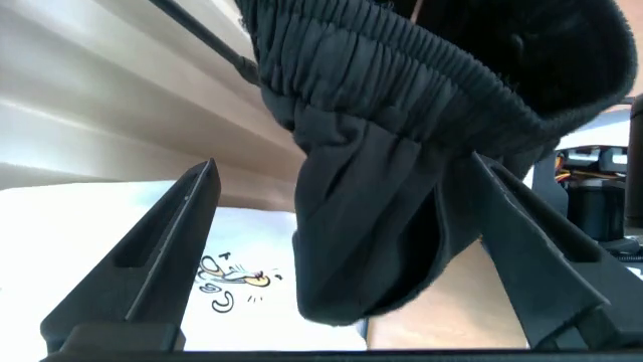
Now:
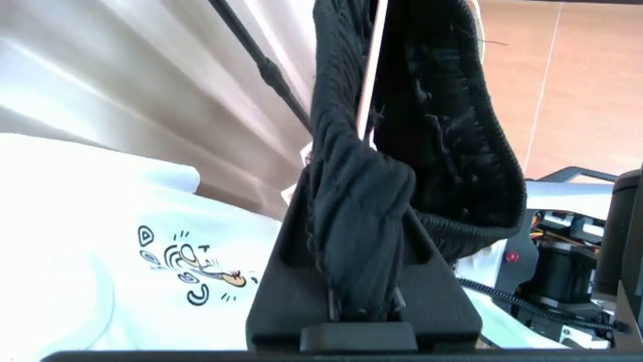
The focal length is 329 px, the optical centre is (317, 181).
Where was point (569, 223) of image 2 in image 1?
[596, 158]
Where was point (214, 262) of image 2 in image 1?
[239, 268]
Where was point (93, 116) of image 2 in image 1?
[90, 151]
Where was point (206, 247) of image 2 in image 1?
[227, 255]
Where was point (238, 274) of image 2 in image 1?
[261, 274]
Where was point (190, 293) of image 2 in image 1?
[214, 302]
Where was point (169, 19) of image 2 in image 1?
[140, 40]
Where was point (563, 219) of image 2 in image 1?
[589, 155]
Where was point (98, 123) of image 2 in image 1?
[96, 157]
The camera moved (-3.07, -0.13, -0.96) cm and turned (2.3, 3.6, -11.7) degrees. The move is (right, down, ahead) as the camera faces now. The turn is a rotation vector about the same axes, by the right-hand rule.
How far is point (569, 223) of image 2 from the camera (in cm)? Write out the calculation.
In image 1: (596, 158)
Lens distortion: small
Without the rotation = (596, 158) rotated by (-2.3, -3.6, 11.7) degrees = (560, 224)
Parallax in x = 560 - 569 = -9 px, too small to triangulate
Depth by eye: about 91.5 cm
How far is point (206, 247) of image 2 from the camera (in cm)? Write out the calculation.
In image 1: (227, 255)
Lens distortion: small
Without the rotation = (227, 255) rotated by (-2.3, -3.6, 11.7) degrees = (189, 248)
Parallax in x = 189 - 206 = -17 px
Pixels from centre = 189 - 317 = -128 px
Depth = (focal length * move right - pixels from centre * move ahead) / parallax = (329 * (-3.07) - (-128) * (-0.96)) / (-17) = (-1010.03 - 122.88) / (-17) = -1132.91 / (-17) = 66.6 cm
